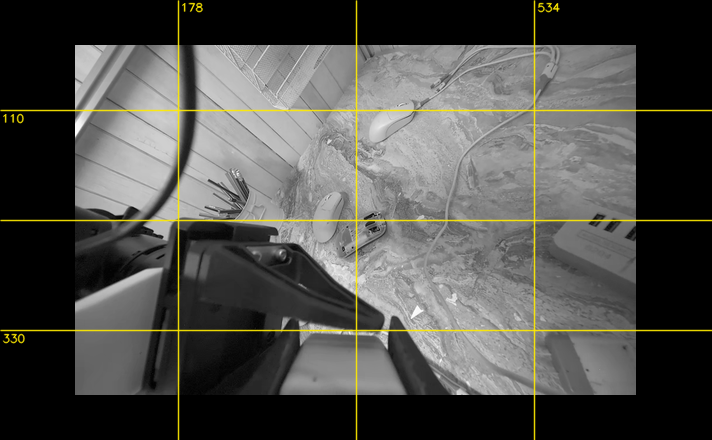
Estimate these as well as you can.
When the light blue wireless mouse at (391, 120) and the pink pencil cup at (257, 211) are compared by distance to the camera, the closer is the light blue wireless mouse.
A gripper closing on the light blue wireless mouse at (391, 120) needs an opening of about 5.2 cm.
